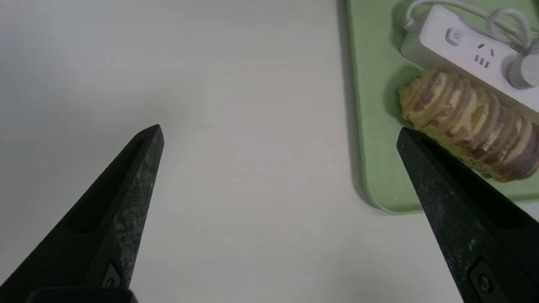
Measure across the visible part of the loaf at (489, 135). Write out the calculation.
Real span ≈ 14.8 cm
Edge pixels: (411, 82), (537, 168)
Span in the image = sqrt((537 - 411)^2 + (168 - 82)^2) = 153 px
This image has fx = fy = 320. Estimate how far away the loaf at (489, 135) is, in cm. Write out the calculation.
Depth = focal length * real span / span in the image = 320 * 14.8 / 153 = 31.0 cm
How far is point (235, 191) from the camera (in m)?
0.288
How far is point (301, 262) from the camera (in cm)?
29.1
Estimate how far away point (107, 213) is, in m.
0.080
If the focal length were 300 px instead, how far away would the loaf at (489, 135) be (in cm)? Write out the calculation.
Depth = focal length * real span / span in the image = 300 * 14.8 / 153 = 29.0 cm
